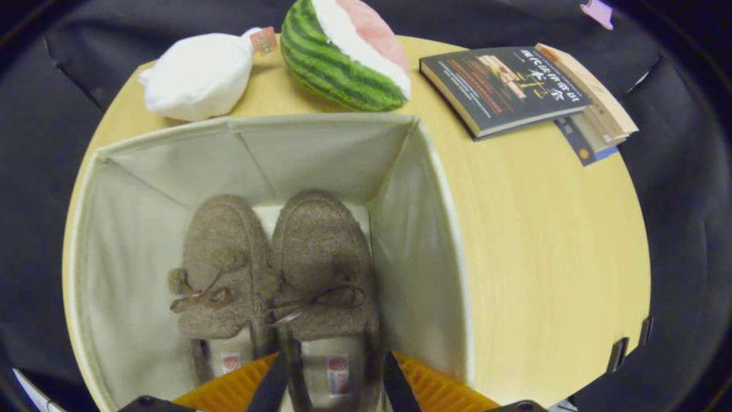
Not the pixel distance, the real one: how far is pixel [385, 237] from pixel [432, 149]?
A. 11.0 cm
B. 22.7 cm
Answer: A.
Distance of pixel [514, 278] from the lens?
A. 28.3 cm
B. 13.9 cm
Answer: A.
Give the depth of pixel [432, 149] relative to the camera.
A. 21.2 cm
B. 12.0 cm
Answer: B.
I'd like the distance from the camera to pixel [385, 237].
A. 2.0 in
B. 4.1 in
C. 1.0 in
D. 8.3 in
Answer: D.
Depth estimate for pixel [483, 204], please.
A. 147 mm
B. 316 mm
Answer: B.
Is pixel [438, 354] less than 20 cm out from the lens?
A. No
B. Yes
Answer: B.
